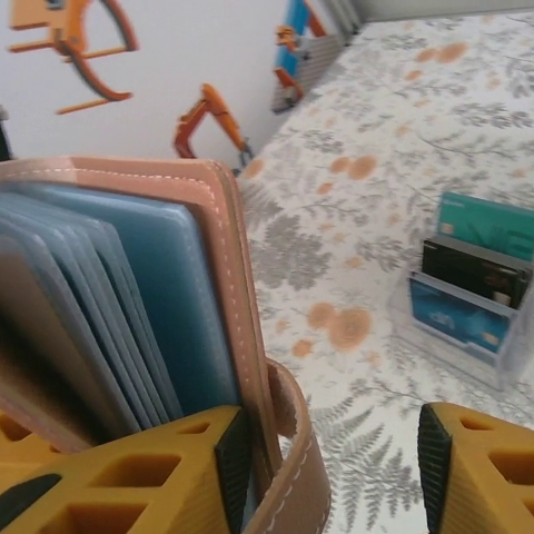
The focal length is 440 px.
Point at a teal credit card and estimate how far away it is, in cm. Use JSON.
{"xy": [504, 228], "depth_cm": 32.3}
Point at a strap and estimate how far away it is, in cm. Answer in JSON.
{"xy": [294, 505], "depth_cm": 9.1}
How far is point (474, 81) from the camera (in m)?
0.526
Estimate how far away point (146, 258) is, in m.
0.078
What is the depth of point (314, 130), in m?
0.659
